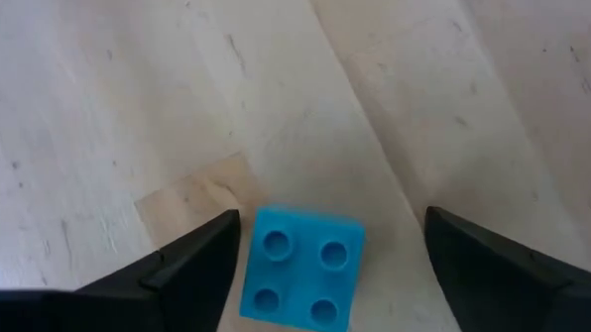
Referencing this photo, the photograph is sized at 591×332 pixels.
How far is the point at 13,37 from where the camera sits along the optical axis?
11.4 cm

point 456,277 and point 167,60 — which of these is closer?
point 456,277

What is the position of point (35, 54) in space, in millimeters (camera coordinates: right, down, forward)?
(-90, -39, 113)

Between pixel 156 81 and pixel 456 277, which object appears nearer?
pixel 456 277

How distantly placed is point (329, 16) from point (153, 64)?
2.41 inches

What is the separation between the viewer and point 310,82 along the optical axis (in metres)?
0.10

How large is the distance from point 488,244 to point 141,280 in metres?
0.08

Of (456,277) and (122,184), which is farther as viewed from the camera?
(122,184)

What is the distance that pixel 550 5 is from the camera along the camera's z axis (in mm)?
98

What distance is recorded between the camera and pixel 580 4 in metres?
0.10

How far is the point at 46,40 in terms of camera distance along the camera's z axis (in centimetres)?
11.3

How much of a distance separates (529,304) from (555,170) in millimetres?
58

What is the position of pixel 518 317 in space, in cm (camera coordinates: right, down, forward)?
(4.6, 3.1, 6.4)

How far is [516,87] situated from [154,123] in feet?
0.39

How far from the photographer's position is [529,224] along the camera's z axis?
100 mm

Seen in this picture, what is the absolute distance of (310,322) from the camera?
0.280 feet

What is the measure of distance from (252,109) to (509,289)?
85 mm

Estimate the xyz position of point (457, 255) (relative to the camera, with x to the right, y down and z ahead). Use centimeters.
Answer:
(4.4, 2.4, 8.5)

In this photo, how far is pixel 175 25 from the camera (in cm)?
10.9

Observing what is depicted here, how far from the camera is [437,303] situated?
102 millimetres

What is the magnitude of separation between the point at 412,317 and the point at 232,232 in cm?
6.4
